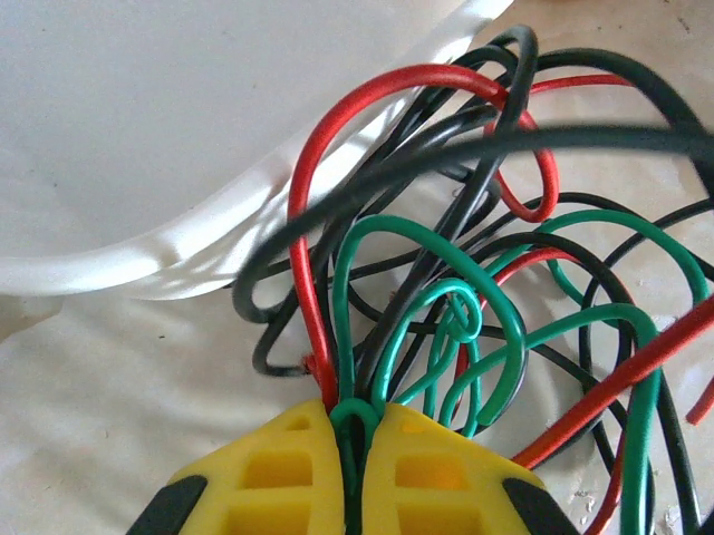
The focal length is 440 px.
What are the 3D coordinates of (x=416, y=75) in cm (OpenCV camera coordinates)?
(1.1, -3.2, 7.2)

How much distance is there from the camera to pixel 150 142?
146 millimetres

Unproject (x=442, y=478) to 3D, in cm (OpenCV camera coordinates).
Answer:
(1.5, 3.4, 7.1)

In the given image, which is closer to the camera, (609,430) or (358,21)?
(609,430)

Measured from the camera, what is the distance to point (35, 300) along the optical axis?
0.134 meters

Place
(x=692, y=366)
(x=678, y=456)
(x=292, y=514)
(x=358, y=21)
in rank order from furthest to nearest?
1. (x=358, y=21)
2. (x=692, y=366)
3. (x=678, y=456)
4. (x=292, y=514)

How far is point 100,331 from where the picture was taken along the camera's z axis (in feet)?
0.432

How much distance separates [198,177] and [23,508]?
0.106 metres

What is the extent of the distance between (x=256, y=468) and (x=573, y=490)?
9.9 centimetres

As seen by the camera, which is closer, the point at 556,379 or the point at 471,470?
the point at 471,470

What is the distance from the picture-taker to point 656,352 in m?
0.067

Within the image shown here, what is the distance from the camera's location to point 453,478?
0.070 meters

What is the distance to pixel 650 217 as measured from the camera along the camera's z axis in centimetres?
14.5

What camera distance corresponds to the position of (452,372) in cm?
12.3

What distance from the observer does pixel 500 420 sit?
0.127 meters

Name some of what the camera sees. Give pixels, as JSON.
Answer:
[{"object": "black strand", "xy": [502, 151]}, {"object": "green cable", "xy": [422, 231]}, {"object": "red strand", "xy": [304, 279]}]

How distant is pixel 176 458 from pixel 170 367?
26 millimetres

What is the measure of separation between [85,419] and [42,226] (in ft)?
0.206
